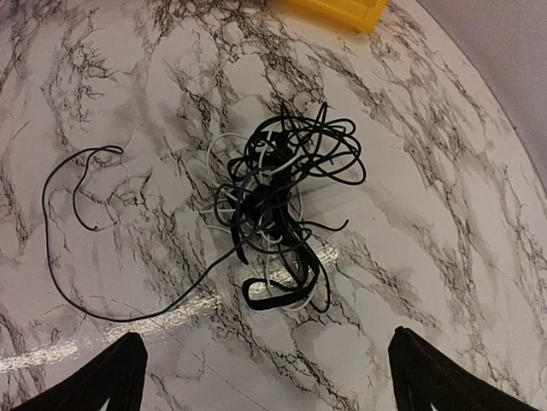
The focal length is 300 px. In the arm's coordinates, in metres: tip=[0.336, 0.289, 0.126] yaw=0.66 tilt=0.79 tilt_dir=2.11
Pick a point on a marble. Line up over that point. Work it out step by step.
Marble: at (438, 256)
Going straight down, the gripper lands at: (248, 326)
Gap right in the image: about 0.171 m
Gap up in the image: about 0.049 m
Image right, in the arm's axes = (cos(yaw), sin(yaw)) = (cos(0.66), sin(0.66)) = (0.790, 0.613)
Image up, in the arm's axes = (-sin(yaw), cos(yaw)) = (-0.613, 0.790)
Move = gap right * image right + gap up * image up = 0.171 * (0.790, 0.613) + 0.049 * (-0.613, 0.790) = (0.105, 0.144) m
Goal = tip + move = (0.336, 0.289) + (0.105, 0.144) = (0.441, 0.433) m
Distance to move = sqrt(0.105^2 + 0.144^2) = 0.178 m
Lined up before the move (within 0.02 m)? 0.178 >= 0.02, so no
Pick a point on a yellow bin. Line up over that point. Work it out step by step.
Yellow bin: at (360, 14)
Going straight down, the gripper lands at: (248, 326)
Gap right in the image: about 0.114 m
Gap up in the image: about 0.302 m
Image right, in the arm's axes = (cos(yaw), sin(yaw)) = (cos(0.66), sin(0.66)) = (0.790, 0.613)
Image up, in the arm's axes = (-sin(yaw), cos(yaw)) = (-0.613, 0.790)
Move = gap right * image right + gap up * image up = 0.114 * (0.790, 0.613) + 0.302 * (-0.613, 0.790) = (-0.095, 0.308) m
Goal = tip + move = (0.336, 0.289) + (-0.095, 0.308) = (0.241, 0.597) m
Distance to move = sqrt((-0.095)^2 + 0.308^2) = 0.322 m
Lined up before the move (within 0.02 m)? 0.322 >= 0.02, so no
